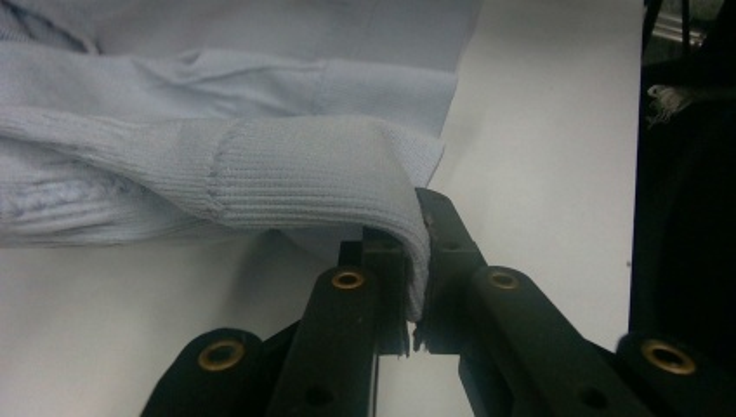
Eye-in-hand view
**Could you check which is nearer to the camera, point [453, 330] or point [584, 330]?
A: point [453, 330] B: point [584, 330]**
A

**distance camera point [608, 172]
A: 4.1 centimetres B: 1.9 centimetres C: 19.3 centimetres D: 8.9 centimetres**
C

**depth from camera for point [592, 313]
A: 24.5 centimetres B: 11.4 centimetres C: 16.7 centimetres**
C

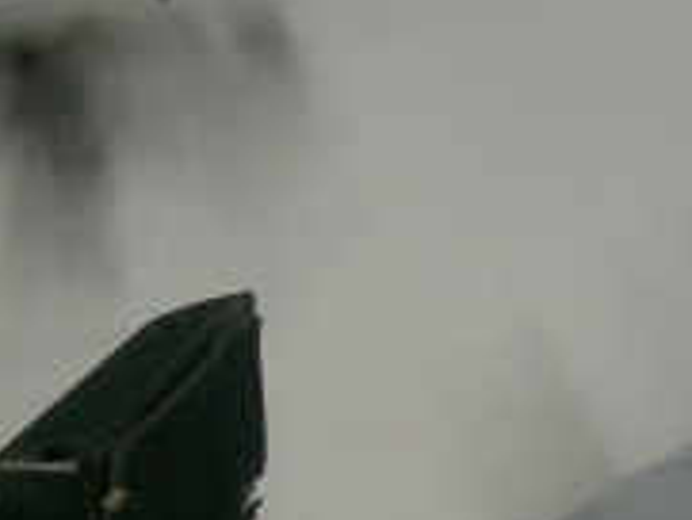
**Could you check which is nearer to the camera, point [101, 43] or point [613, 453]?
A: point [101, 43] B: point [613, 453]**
B

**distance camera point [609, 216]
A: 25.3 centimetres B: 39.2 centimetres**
A

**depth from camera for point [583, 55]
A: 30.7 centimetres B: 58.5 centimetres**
A

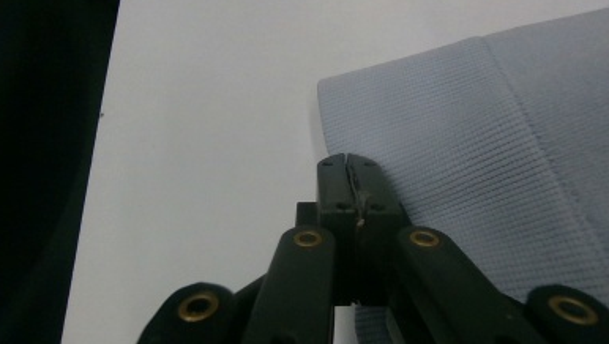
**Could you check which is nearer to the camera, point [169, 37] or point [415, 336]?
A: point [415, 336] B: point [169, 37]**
A

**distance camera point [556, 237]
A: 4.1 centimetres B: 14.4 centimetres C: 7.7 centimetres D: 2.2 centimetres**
C

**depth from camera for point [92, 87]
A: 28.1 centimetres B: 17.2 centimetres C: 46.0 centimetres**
B

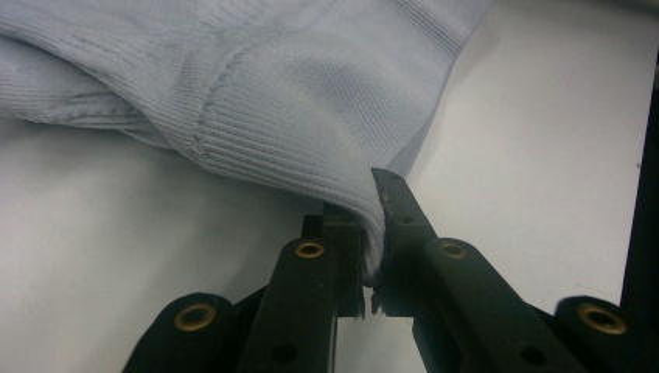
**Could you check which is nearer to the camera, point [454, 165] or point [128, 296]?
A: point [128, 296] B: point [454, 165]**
A

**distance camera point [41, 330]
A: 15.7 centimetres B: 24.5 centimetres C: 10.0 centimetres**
C

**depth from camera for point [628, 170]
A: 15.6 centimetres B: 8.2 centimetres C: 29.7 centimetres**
A

